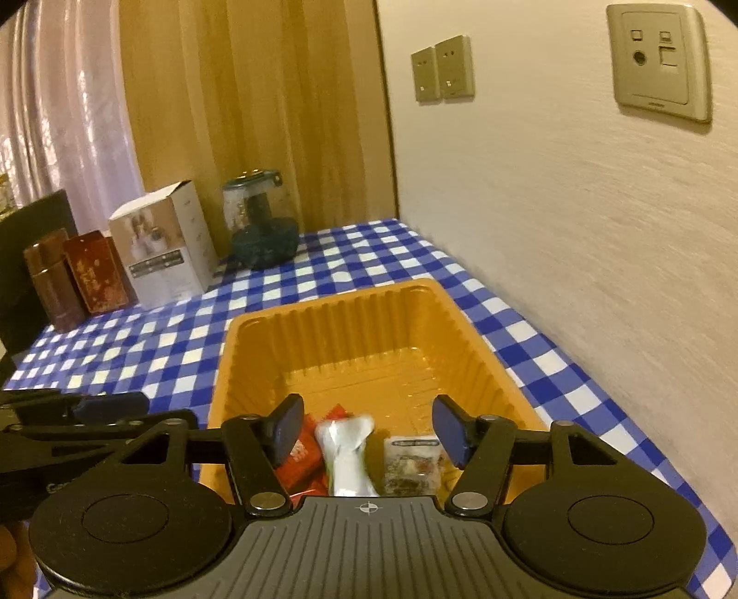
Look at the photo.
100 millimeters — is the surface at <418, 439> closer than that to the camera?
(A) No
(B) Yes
A

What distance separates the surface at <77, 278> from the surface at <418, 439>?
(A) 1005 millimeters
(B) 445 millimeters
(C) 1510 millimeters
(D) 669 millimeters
D

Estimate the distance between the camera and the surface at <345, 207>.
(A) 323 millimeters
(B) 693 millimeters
B

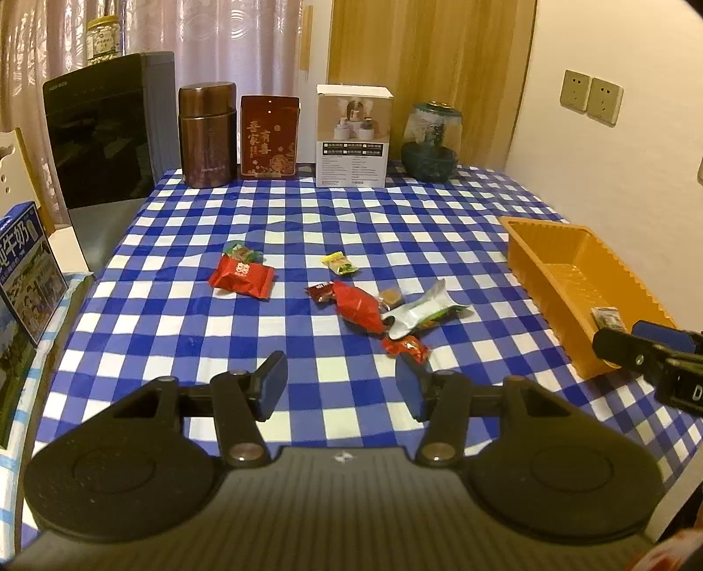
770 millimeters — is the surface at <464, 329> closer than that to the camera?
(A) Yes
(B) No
A

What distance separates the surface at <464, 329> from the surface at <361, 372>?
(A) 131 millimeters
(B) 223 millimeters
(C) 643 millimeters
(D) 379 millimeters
A

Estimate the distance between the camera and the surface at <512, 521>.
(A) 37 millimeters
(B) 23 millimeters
A

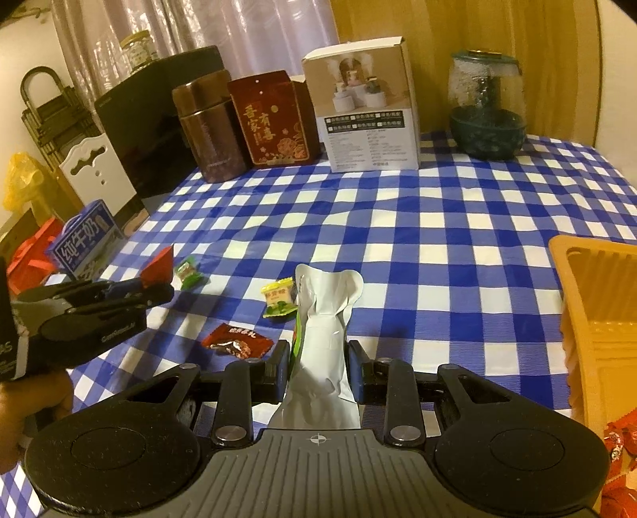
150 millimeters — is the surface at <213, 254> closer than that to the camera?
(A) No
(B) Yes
A

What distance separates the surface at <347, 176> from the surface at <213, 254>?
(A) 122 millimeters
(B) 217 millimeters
B

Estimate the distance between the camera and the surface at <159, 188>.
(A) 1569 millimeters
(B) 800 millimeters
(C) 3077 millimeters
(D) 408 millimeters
B

